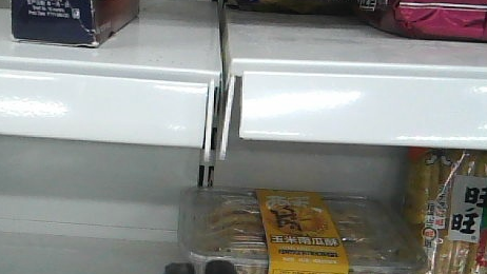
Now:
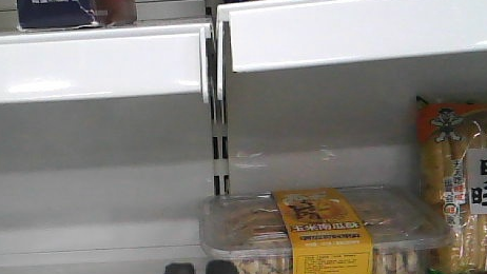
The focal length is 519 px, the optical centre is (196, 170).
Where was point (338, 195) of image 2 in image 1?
[321, 203]
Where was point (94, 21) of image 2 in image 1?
[95, 41]
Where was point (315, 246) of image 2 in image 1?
[292, 261]
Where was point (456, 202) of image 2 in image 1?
[436, 227]
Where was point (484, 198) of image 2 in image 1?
[463, 225]
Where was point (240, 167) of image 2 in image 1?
[227, 159]
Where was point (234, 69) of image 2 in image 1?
[241, 134]
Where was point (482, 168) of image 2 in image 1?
[466, 195]
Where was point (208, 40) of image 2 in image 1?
[216, 89]
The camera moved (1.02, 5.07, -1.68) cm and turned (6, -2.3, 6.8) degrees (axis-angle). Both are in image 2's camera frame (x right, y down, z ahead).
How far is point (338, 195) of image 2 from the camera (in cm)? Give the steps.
In image 1: (321, 203)
Lens distortion: small
With the camera's turn undone = (321, 203) rotated by (-6, 2.3, -6.8) degrees = (351, 242)
Disparity in y = 242 - 195 = 47 px
Pixels from centre = 242 - 170 = 72 px
Depth = (focal length · move down - pixels from centre · move ahead) / disparity = (519 · 5.07 - 72 · (-1.68)) / 47 = (2631.33 - (-120.96)) / 47 = 2752.29 / 47 = 58.6 cm
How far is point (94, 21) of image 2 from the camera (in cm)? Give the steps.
In image 1: (95, 41)
Lens distortion: small
With the camera's turn undone = (95, 41) rotated by (-6, 2.3, -6.8) degrees = (107, 109)
Disparity in y = 109 - 21 = 88 px
Pixels from centre = 109 - 170 = -61 px
Depth = (focal length · move down - pixels from centre · move ahead) / disparity = (519 · 5.07 - (-61) · (-1.68)) / 88 = (2631.33 - 102.48) / 88 = 2528.85 / 88 = 28.7 cm
